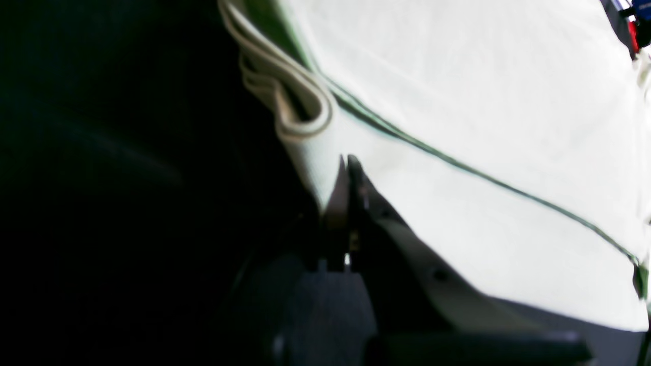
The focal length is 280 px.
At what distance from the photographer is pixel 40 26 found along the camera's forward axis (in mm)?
87

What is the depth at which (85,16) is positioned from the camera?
9.3 centimetres

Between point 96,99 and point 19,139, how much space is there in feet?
0.08

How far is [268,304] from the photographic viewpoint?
6.3 centimetres

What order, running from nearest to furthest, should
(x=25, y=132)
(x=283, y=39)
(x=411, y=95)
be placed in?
(x=25, y=132) → (x=283, y=39) → (x=411, y=95)

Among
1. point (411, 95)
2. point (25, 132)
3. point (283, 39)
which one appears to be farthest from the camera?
point (411, 95)

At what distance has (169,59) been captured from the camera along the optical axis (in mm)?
105

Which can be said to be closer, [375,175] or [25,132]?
[25,132]

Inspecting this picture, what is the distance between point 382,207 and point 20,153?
113 mm

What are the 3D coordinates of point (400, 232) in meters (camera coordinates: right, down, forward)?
(0.019, 0.013, 0.077)

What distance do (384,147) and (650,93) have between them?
567 millimetres

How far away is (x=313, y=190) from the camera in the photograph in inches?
3.96

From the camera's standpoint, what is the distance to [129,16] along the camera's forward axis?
9.9cm

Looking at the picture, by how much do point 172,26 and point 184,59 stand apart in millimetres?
13

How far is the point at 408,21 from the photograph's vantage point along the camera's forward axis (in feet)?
0.54

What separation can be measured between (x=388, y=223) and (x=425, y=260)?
0.02 m

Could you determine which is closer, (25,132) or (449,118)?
(25,132)

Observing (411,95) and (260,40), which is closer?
(260,40)

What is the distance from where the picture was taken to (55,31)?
0.292 feet

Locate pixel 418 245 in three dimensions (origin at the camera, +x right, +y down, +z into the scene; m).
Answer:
(0.023, 0.016, 0.073)

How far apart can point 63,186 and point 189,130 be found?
0.138ft

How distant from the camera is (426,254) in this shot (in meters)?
0.07

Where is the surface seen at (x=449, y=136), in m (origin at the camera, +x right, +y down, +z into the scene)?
(0.072, -0.030, 0.168)
